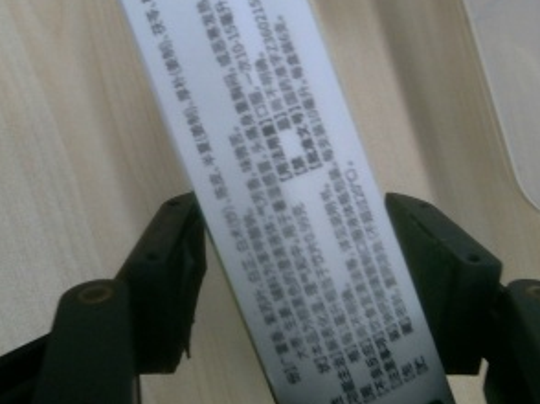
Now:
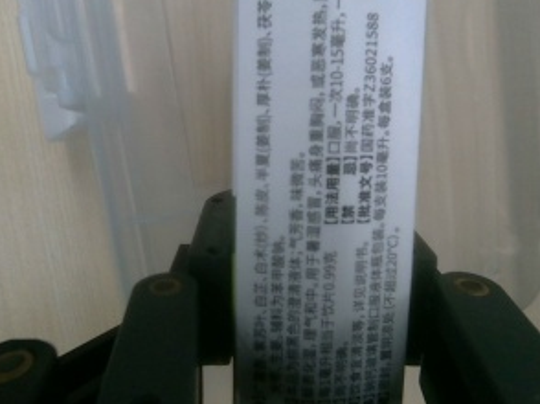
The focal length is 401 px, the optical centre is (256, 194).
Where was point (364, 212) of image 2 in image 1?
moved
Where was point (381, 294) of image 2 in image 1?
moved
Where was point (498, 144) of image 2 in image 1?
out of view
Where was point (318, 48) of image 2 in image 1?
moved
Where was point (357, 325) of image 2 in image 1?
moved
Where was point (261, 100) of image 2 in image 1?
moved
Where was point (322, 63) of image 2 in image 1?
moved
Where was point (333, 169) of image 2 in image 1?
moved
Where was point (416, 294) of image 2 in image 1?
on the gripper
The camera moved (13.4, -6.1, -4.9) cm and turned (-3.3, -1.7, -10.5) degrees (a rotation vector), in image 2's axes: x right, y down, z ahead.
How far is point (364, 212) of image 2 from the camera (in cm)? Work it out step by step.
Same point in image 1: it moved, so can't triangulate
Depth ≈ 6.9 cm
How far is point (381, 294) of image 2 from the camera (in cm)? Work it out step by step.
Same point in image 1: it moved, so can't triangulate
Depth ≈ 7.2 cm
